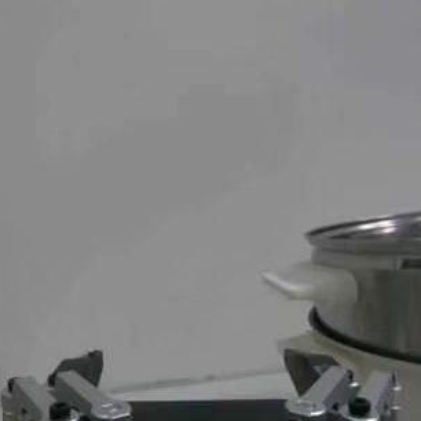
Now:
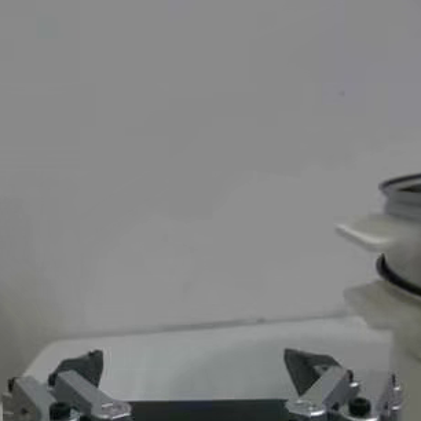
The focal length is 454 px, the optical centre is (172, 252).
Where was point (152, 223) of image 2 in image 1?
[93, 278]
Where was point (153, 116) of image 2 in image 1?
[93, 170]
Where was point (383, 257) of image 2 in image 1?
[314, 310]
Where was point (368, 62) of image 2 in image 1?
[300, 118]
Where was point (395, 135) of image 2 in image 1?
[331, 187]
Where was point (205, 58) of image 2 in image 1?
[144, 114]
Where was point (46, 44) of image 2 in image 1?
out of view
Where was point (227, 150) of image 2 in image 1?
[168, 203]
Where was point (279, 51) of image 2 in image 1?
[216, 108]
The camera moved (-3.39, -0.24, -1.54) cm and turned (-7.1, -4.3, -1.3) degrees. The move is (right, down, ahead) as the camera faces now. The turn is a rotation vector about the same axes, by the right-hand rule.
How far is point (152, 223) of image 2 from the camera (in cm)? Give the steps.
Same point in image 1: (93, 278)
Lens distortion: small
With the camera's turn undone = (93, 278) rotated by (7.1, 4.3, 1.3) degrees = (128, 220)
Shift in x = 128 − 152 = -24 px
Pixels from centre = 128 − 172 = -44 px
Depth = (focal length × move right − pixels from centre × move ahead) / shift = (454 × (-3.39) − (-44) × (-1.54)) / (-24) = (-1539.06 − 67.76) / (-24) = -1606.82 / (-24) = 67.0 cm
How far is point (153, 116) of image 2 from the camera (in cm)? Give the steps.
Same point in image 1: (93, 170)
Lens distortion: small
With the camera's turn undone = (93, 170) rotated by (7.1, 4.3, 1.3) degrees = (128, 110)
Shift in x = 128 − 153 = -25 px
Pixels from centre = 128 − 172 = -44 px
Depth = (focal length × move right − pixels from centre × move ahead) / shift = (454 × (-3.39) − (-44) × (-1.54)) / (-25) = (-1539.06 − 67.76) / (-25) = -1606.82 / (-25) = 64.3 cm
